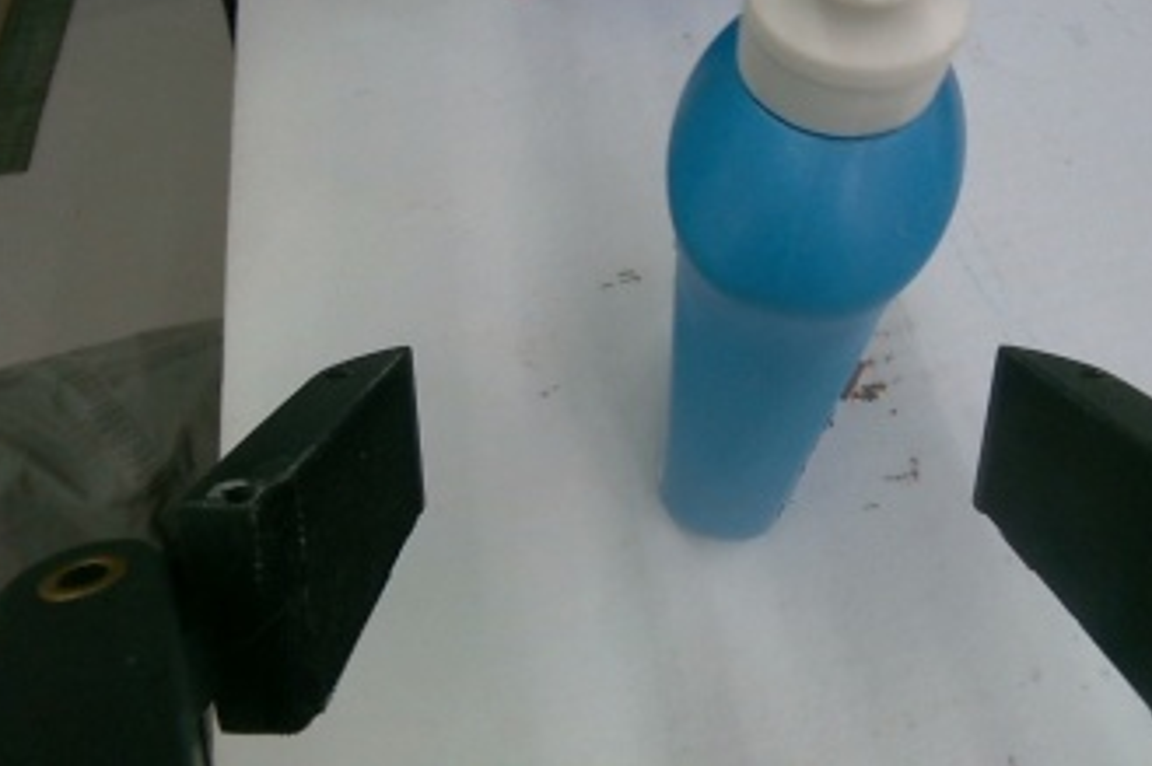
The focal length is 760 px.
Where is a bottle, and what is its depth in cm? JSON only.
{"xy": [817, 131], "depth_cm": 12.0}
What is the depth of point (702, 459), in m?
0.210
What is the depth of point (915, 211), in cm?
13.0
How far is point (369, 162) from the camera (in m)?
0.336
